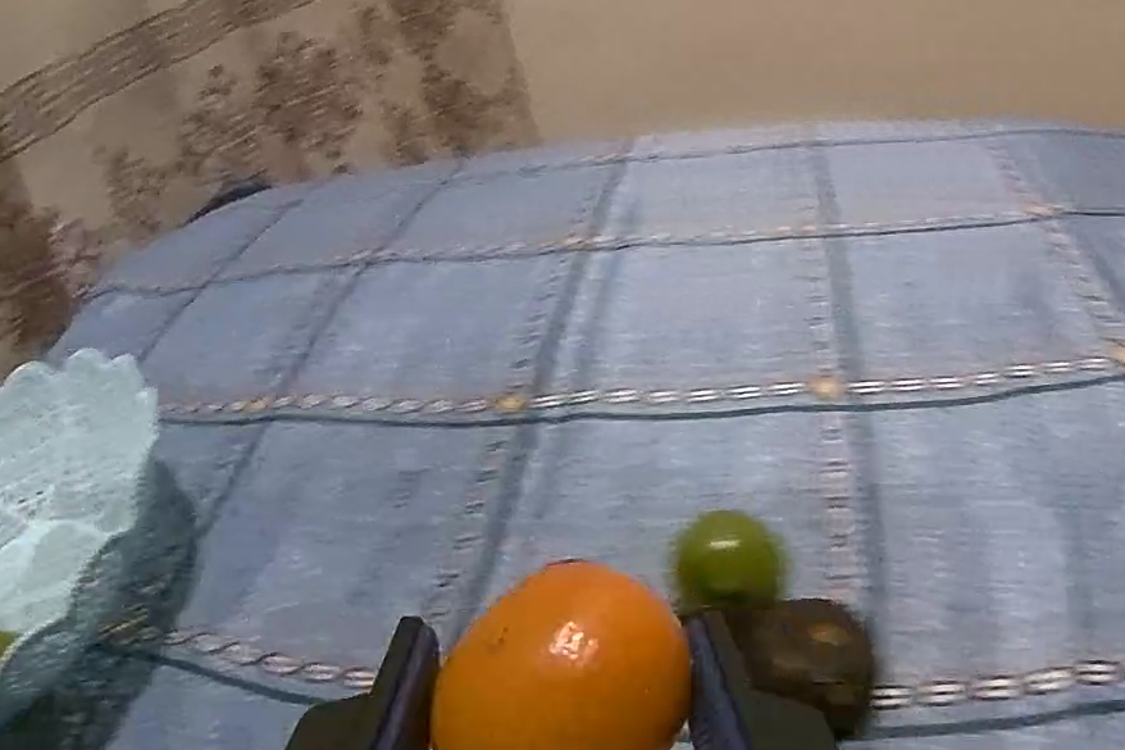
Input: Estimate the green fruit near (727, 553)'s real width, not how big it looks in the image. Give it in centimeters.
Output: 3.3 cm or so.
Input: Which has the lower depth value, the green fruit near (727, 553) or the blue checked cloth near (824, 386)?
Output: The green fruit is closest.
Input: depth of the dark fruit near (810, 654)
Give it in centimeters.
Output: About 18.7 cm from the camera.
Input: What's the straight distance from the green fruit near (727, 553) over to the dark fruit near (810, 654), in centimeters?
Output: roughly 3.8 cm
